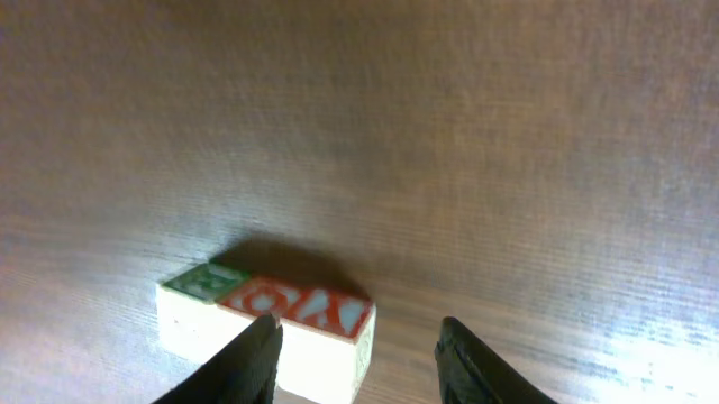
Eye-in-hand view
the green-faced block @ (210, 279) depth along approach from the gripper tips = 2.4 inches
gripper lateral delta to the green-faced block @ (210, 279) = left by 2.6 inches
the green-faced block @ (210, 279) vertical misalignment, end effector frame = down by 1.2 inches
